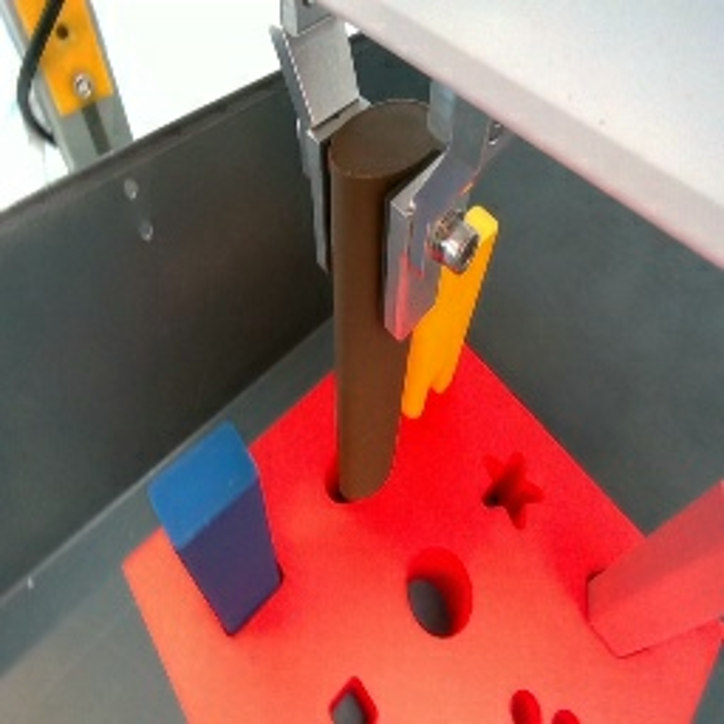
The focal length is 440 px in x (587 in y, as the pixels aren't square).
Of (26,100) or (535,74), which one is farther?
(26,100)

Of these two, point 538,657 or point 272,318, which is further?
point 272,318

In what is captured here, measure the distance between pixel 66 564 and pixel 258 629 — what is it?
0.143 meters

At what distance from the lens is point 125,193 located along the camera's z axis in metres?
0.236

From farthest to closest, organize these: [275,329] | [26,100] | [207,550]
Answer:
[275,329] > [26,100] > [207,550]

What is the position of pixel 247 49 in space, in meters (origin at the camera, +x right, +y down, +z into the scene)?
(-0.091, -0.200, 0.374)

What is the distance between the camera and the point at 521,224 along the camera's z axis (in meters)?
0.335

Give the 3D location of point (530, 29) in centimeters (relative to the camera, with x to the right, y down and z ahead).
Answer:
(2.7, -3.8, 6.6)

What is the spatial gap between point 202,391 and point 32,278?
0.386 ft

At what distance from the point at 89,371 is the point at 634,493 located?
0.353 meters

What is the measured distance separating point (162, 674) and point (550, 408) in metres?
0.287

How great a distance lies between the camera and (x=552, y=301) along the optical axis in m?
0.324

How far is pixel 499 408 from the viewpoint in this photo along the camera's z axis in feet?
0.940

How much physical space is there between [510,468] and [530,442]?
0.017m

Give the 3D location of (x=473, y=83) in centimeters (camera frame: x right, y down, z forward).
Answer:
(2.0, -3.5, 7.3)

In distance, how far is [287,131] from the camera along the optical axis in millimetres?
286

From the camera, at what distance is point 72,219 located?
223mm

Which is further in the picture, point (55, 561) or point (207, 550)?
point (55, 561)

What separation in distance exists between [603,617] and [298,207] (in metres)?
0.261

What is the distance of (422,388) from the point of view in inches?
10.28

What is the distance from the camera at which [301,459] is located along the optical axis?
0.262 m

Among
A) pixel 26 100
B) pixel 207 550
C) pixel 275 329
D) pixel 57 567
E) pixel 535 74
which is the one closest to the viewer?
pixel 535 74

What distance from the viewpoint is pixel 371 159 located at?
0.390ft
